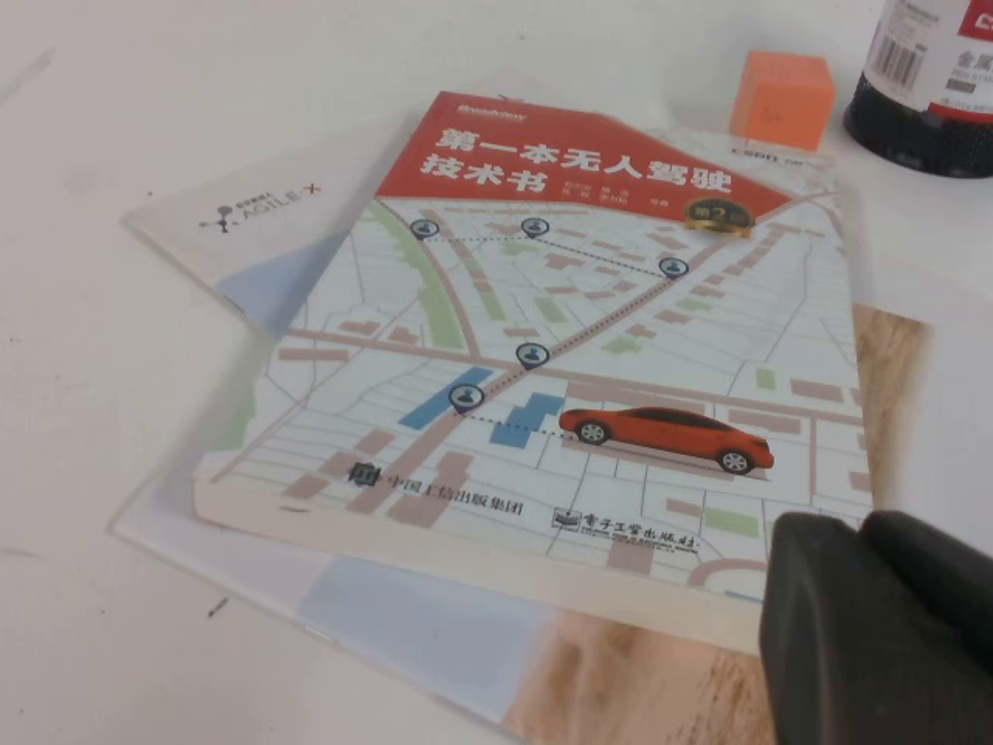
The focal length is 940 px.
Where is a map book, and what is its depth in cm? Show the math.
Pixel: (560, 381)
Opposite edges: (311, 291), (861, 423)
Apparent span = sqrt((861 - 311)^2 + (423 - 291)^2) = 566 px
True span ≈ 18.9 cm
Depth = focal length * true span / apparent span = 940 * 18.9 / 566 = 31.4 cm
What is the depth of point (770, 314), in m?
0.332
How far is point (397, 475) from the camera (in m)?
0.269
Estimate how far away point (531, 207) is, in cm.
38.7
